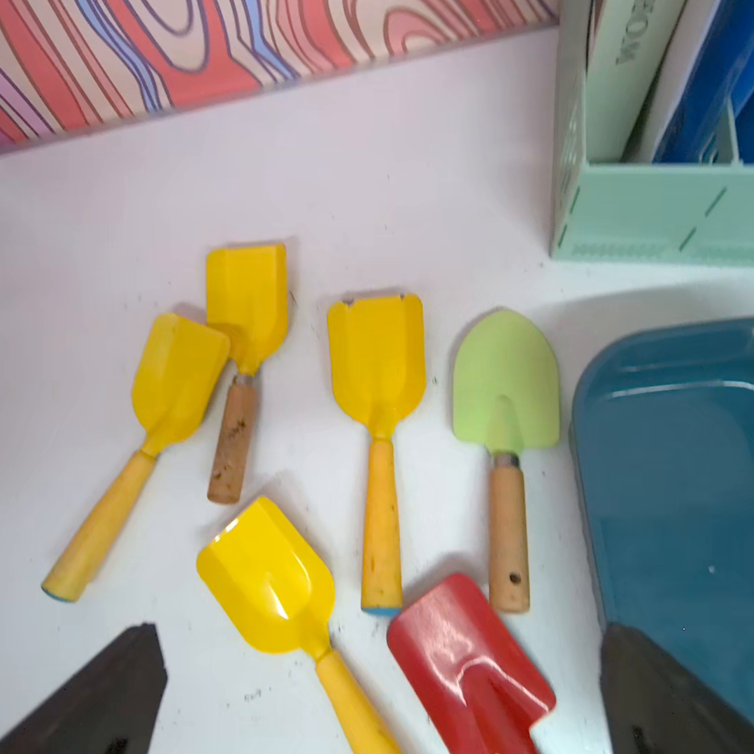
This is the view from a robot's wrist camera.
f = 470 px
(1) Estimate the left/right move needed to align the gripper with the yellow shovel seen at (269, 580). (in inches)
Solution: 2.7 inches to the left.
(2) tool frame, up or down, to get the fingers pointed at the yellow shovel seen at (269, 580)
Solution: Down.
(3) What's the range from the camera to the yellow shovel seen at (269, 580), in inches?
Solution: Approx. 11.9 inches.
